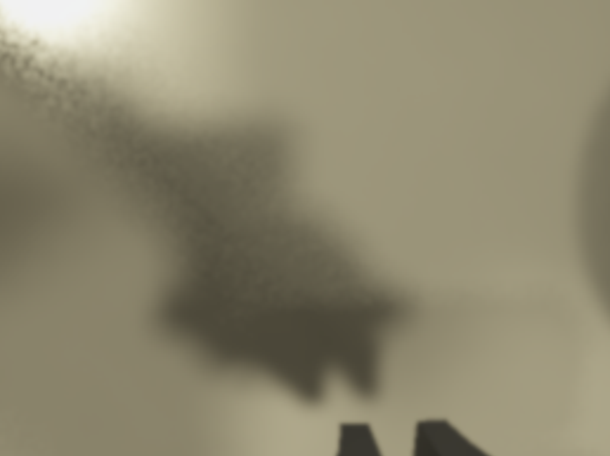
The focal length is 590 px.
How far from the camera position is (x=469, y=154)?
11.1 cm

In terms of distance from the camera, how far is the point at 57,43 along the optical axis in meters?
0.098

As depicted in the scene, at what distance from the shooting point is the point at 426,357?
0.115 meters

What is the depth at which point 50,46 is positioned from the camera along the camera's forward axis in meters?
0.098

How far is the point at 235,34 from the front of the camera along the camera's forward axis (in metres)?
0.102

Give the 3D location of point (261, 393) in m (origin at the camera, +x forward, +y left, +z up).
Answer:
(0.111, 0.008, -0.032)

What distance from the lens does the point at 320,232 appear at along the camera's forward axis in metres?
0.109

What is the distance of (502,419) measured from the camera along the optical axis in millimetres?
120

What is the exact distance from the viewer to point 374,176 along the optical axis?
0.109m

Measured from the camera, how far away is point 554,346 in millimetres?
119
